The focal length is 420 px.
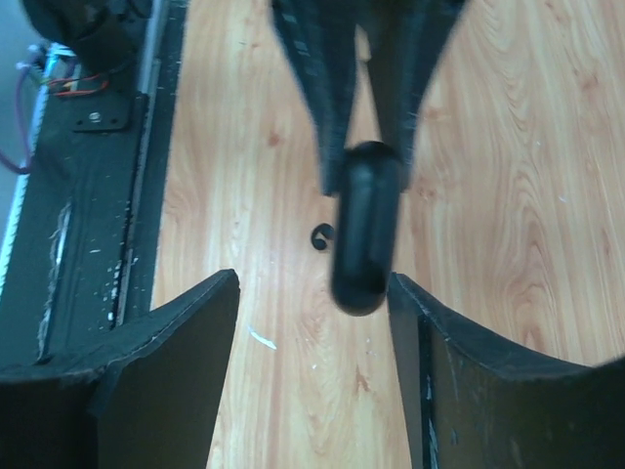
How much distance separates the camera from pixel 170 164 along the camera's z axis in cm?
46.1

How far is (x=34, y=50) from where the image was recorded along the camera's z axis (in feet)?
1.730

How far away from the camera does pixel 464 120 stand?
17.48 inches

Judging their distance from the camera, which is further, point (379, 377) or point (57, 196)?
point (57, 196)

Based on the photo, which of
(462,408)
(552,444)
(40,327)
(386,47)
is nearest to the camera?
(552,444)

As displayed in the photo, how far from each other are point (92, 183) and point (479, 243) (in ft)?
1.349

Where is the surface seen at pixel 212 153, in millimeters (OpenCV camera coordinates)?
(-108, -88, 461)

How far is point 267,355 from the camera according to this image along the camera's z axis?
1.282 ft

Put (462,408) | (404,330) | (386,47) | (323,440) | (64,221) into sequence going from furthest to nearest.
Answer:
1. (64,221)
2. (323,440)
3. (386,47)
4. (404,330)
5. (462,408)

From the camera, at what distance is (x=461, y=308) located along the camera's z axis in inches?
15.18

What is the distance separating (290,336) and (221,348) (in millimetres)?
276

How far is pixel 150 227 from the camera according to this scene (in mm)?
445

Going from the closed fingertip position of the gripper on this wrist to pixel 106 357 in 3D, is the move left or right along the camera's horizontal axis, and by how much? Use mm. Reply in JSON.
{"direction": "left", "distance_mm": 38}

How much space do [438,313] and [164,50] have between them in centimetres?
52.3

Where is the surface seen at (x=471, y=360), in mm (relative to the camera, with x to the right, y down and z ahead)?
(27, 21, 69)

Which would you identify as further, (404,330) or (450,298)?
(450,298)

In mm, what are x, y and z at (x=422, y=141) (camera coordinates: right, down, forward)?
(117, -99, 441)

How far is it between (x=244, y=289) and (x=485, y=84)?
342mm

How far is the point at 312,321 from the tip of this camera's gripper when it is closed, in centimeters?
25.5

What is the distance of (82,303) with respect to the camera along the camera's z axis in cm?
42.3

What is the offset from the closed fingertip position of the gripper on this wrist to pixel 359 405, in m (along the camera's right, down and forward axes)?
(0.042, 0.134, 0.220)

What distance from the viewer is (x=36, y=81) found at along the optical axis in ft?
1.674

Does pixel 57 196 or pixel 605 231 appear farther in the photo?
pixel 57 196

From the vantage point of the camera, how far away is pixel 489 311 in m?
0.382

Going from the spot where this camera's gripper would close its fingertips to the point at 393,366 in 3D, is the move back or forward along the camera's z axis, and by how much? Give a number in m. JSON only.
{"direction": "forward", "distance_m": 0.227}

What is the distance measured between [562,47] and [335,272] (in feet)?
1.547

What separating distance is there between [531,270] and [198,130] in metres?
0.376
